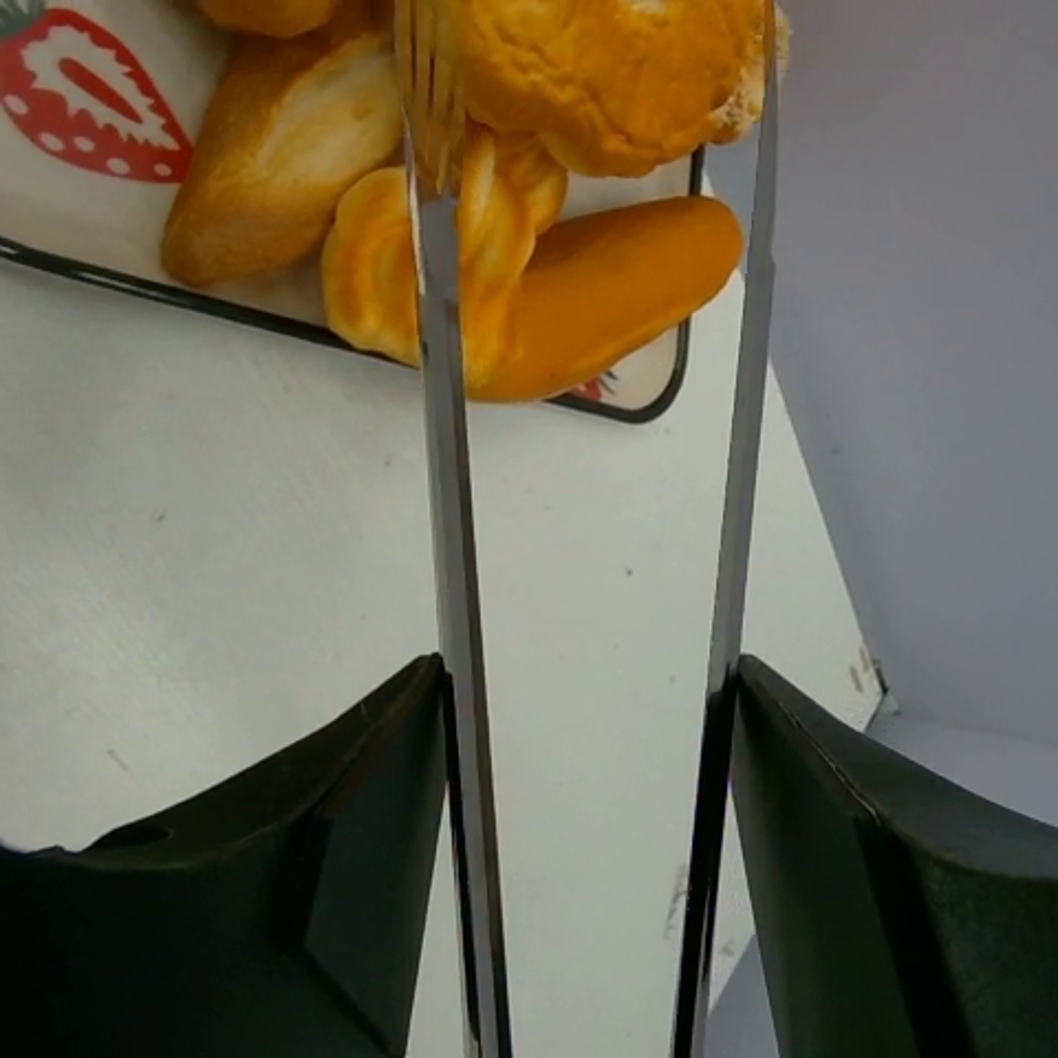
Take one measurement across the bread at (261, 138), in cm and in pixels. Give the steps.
Real size ≈ 5.1 cm
Edges: (206, 118), (362, 175)
Size in the image = √((362 - 206)² + (175 - 118)²) = 166 px
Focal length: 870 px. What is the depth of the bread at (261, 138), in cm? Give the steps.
Distance from the camera = focal length × real size / size in the image = 870 × 5.1 / 166 = 26.7 cm
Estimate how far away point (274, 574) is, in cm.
32.3
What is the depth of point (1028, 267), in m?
0.456
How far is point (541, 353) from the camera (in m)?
0.336
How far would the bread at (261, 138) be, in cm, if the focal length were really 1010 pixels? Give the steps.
Distance from the camera = focal length × real size / size in the image = 1010 × 5.1 / 166 = 31.0 cm
